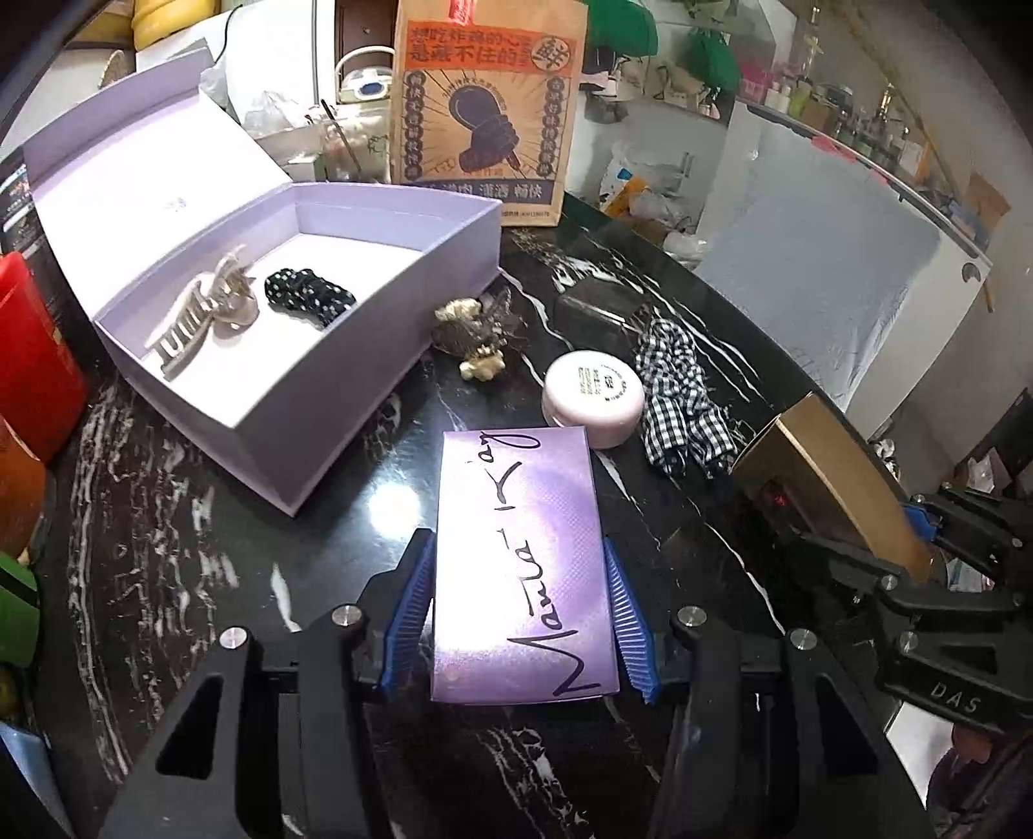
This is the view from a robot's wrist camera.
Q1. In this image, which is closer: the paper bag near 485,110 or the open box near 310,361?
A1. the open box

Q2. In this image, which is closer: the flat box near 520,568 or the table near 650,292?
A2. the flat box

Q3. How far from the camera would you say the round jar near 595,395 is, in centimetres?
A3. 17.8 cm

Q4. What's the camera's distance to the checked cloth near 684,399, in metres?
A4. 0.189 m

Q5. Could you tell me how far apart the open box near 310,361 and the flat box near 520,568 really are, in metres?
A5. 0.107 m

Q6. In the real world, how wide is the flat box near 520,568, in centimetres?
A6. 4.9 cm

